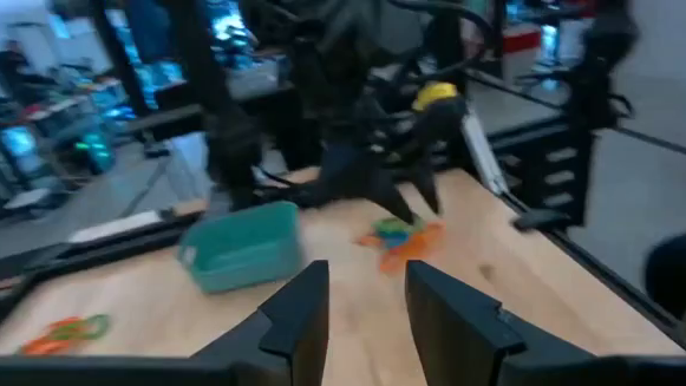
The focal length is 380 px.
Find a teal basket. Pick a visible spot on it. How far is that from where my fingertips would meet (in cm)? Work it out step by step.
Where the fingertips would meet: pixel (371, 283), depth ≈ 11.0 cm
Teal basket: pixel (240, 249), depth ≈ 54.5 cm
Ahead = object depth - fingertip depth = 54.5 - 11.0 = 43.5 cm
Right of the fingertips ≈ -14.7 cm
Down from the fingertips ≈ 2.9 cm
Straight-line distance = sqrt(ahead^2 + right^2 + down^2) = sqrt(43.5^2 + (-14.7)^2 + 2.9^2) = 46.0 cm
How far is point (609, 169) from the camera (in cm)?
198.4
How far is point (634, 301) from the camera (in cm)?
33.0
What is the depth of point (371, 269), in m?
0.455
